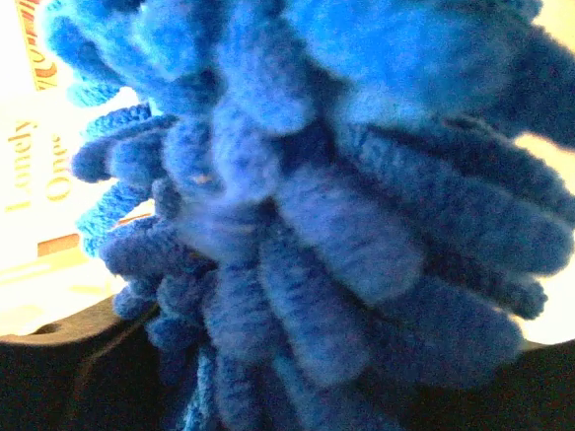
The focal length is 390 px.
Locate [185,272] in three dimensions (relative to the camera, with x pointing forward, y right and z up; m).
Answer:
(0.083, -0.022, -0.012)

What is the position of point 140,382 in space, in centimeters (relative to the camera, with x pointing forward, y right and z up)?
(8.5, -3.2, -3.7)

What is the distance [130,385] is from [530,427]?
0.071 meters

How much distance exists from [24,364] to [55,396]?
0.042 ft

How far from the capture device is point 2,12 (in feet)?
1.759

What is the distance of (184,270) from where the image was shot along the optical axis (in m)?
0.083

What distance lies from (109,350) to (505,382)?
64 millimetres

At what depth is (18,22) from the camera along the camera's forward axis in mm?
545

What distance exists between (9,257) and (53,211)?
0.259 feet

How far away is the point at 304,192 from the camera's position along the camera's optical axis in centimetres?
7.4

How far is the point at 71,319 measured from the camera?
0.079 meters

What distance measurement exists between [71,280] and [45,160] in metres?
0.140

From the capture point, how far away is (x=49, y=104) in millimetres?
395

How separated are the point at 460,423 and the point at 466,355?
14mm

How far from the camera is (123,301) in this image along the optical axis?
91mm

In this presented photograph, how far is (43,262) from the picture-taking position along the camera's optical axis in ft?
1.279

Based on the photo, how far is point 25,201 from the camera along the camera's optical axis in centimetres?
35.0

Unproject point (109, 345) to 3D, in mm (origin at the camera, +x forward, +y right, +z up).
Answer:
(71, -33, -24)
